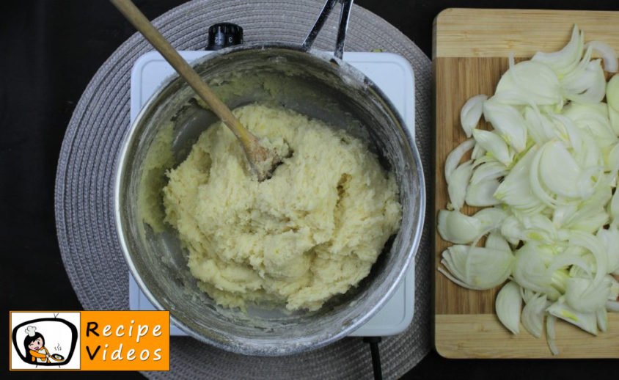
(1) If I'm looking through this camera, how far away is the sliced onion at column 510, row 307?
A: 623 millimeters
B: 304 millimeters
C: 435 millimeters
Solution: A
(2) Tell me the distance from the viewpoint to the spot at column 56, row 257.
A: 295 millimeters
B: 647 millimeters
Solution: B
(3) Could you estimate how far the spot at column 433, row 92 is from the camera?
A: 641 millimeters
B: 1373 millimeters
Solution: A
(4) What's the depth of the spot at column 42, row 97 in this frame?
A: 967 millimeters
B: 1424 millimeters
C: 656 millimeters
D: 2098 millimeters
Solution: C
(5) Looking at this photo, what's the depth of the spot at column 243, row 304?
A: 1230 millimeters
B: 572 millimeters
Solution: B
